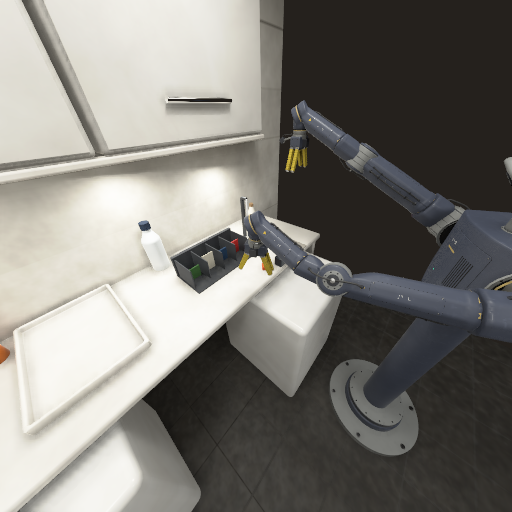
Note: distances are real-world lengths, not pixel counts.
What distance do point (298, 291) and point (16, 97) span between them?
124.0 cm

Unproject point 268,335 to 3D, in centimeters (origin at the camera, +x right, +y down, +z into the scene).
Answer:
(7.3, 46.2, 110.1)

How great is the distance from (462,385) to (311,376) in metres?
1.093

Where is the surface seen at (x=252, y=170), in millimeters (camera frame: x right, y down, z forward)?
(-28, -693, 1536)

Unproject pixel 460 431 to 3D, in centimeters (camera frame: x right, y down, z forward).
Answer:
(129.8, 111.4, 120.2)

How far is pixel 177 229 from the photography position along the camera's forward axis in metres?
1.226

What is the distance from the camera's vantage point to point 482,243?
1.747ft

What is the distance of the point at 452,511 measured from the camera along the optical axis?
967mm

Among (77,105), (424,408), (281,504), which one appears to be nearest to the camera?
(77,105)

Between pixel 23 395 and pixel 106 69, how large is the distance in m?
1.101

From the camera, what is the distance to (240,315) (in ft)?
4.054

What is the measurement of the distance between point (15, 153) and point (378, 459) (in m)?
2.159

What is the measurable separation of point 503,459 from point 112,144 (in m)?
2.583

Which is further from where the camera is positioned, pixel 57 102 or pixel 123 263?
pixel 123 263

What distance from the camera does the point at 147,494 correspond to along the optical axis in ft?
1.894

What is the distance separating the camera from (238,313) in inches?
48.90

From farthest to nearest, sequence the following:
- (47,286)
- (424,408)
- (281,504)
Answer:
(424,408)
(281,504)
(47,286)

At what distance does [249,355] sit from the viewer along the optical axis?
59.15 inches

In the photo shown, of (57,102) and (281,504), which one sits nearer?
(57,102)

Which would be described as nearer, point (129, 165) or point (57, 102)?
point (57, 102)

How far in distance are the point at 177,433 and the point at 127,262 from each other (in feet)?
3.814

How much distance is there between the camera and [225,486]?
1060 millimetres

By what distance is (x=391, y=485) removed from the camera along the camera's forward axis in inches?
40.98
